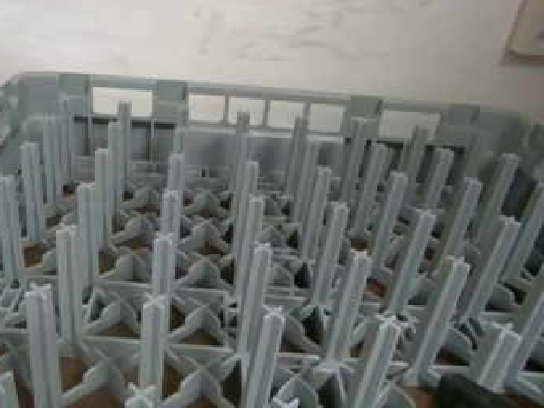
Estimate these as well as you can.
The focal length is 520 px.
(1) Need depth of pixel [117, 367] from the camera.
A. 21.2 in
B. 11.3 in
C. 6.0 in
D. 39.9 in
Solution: B
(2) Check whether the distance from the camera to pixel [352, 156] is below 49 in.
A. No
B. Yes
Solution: B
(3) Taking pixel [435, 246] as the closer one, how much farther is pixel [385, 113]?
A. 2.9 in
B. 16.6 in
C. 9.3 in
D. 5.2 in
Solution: D
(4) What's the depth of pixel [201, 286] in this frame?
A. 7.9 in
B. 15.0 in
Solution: B
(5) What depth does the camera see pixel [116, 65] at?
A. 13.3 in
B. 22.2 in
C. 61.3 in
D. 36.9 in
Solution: B
